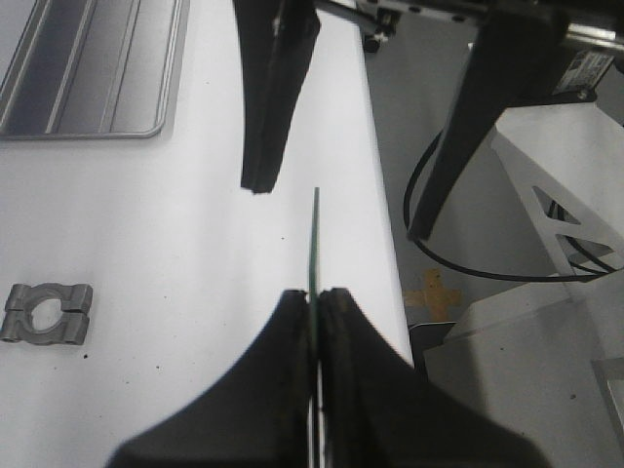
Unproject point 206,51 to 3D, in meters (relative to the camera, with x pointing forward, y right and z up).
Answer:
(0.467, -0.104, 0.157)

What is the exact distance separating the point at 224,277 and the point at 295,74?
0.217m

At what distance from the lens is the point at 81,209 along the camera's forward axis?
37.3cm

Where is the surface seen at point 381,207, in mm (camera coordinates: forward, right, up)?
(380, 55, 4)

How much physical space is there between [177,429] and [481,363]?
0.737 meters

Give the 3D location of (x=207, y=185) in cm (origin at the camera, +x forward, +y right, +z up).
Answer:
(38.8, -8.6, 2.2)

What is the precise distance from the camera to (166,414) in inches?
11.79

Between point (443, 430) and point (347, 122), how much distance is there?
37.8 cm

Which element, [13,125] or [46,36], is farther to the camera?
[46,36]

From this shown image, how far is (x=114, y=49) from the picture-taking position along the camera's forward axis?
0.462 metres

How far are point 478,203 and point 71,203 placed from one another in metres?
1.116

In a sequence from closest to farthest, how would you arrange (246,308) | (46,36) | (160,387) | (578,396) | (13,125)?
(160,387)
(246,308)
(13,125)
(46,36)
(578,396)

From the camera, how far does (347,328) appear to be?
3.95 inches

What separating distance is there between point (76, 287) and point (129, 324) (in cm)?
4.4

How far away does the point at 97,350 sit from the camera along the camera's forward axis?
318 mm

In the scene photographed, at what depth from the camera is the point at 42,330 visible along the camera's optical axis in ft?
1.037

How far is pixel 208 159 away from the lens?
40.1cm

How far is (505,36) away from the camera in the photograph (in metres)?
0.134

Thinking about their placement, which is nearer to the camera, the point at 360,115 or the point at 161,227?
the point at 161,227

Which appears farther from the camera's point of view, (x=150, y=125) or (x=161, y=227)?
(x=150, y=125)

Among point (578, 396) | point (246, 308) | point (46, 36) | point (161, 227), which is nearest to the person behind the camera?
point (246, 308)

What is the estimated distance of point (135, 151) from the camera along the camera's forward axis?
15.86 inches

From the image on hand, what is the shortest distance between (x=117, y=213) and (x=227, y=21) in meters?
0.237
